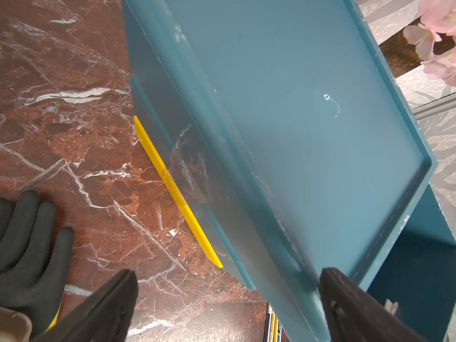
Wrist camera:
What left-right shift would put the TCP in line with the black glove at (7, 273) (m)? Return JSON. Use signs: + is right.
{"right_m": -0.225}

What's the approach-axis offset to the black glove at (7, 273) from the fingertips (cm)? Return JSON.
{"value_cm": 6.7}

